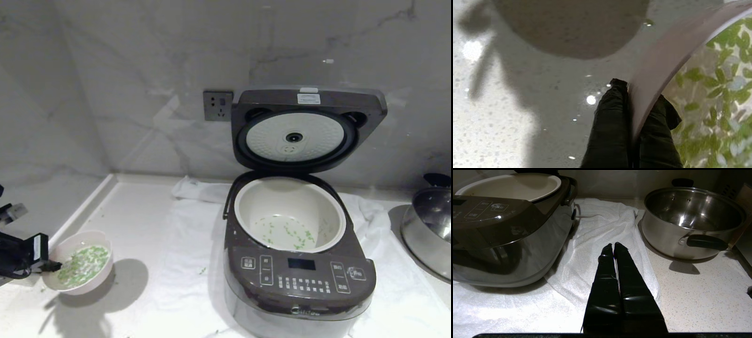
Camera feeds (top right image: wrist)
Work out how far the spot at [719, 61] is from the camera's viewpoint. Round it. Somewhere near 15 centimeters.
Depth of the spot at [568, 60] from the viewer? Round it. Its depth is about 25 centimeters.
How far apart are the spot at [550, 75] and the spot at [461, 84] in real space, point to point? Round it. My estimate is 7 centimeters.
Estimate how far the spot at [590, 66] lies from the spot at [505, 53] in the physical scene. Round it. About 7 centimeters apart.
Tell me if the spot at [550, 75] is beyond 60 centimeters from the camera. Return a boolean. False
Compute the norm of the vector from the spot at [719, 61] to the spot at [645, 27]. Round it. Just about 13 centimeters.
